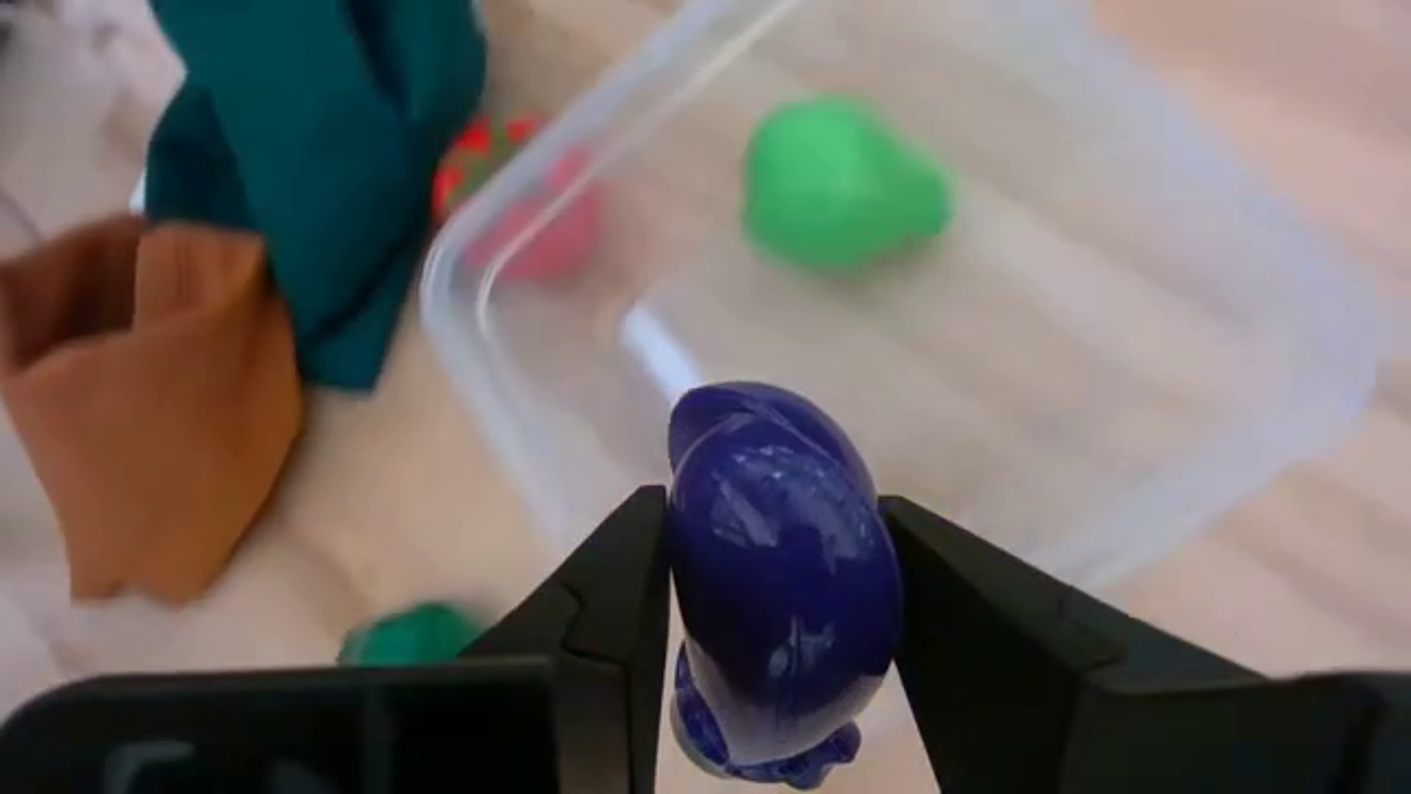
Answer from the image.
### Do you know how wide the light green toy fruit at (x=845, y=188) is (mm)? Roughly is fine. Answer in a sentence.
The light green toy fruit at (x=845, y=188) has a width of 61 millimetres.

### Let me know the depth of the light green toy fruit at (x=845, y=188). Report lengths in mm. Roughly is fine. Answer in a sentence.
In this image, the depth of the light green toy fruit at (x=845, y=188) is roughly 197 millimetres.

